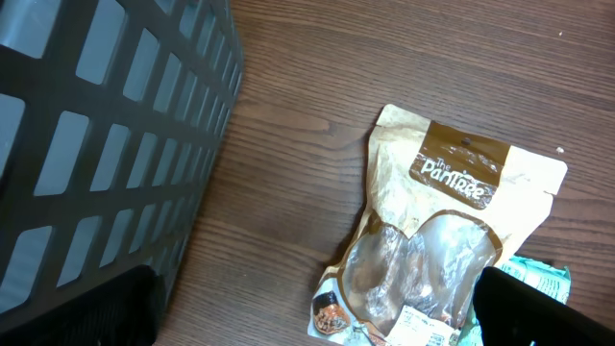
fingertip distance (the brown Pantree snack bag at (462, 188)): 21.2 cm
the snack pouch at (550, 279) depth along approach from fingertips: 12.6 cm
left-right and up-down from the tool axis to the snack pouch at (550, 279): 20.6 cm right; 12.4 cm down
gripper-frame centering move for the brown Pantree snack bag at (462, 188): 13.0 cm right; 5.4 cm down
